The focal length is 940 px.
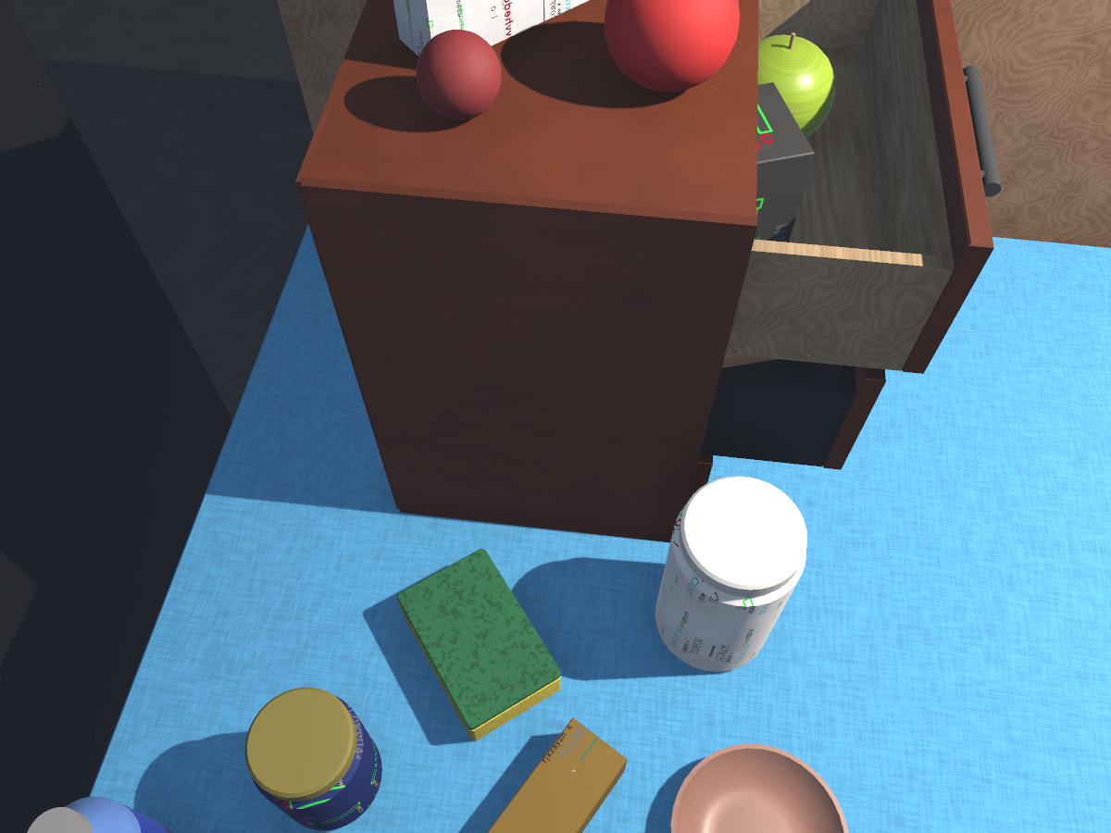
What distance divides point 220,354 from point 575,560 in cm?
114.3

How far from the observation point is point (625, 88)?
0.500m

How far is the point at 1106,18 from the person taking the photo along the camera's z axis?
734mm

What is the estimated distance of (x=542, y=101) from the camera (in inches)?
19.46

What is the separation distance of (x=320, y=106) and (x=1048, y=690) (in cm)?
80.3

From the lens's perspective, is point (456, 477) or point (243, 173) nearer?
point (456, 477)

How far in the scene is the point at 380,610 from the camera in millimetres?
707

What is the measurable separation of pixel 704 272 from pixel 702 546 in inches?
7.07

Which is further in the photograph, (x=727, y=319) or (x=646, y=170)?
(x=727, y=319)

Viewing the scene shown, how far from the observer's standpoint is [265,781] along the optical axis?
545 millimetres

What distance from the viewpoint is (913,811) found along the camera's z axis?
0.629m

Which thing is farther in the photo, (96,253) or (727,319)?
(96,253)

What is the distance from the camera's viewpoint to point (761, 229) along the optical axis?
0.569 metres

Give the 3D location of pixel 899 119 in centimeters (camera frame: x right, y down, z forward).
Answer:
(20.8, -18.0, 56.8)

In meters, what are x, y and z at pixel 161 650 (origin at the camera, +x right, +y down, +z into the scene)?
(-0.290, 0.172, 0.691)

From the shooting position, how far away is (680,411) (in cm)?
58.2

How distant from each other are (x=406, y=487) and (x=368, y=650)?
123 millimetres
